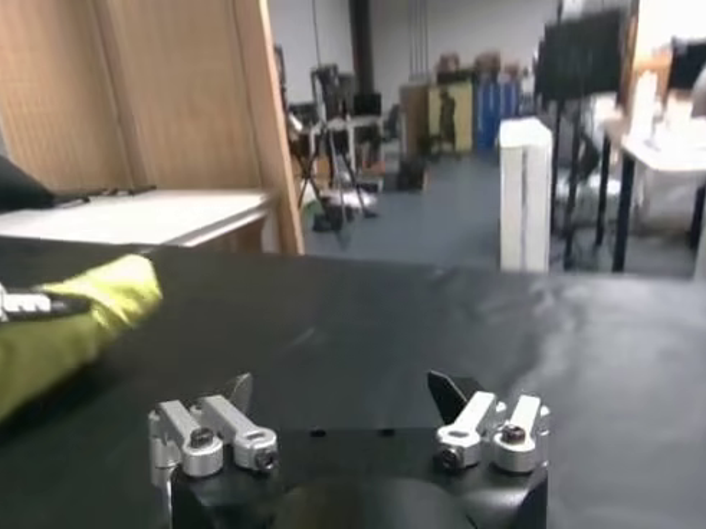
Measured from the camera, the surface at (164, 259) sits behind the surface at (361, 321) by 27.2 centimeters.
From the surface at (370, 38) to the surface at (45, 203) it is 623.7 centimeters.
Behind the surface at (624, 488), at a greater camera distance, sits the surface at (364, 30), by 652.5 centimeters.
A string stretched from the surface at (361, 321) to the surface at (85, 485) would measure 30.0 centimeters.
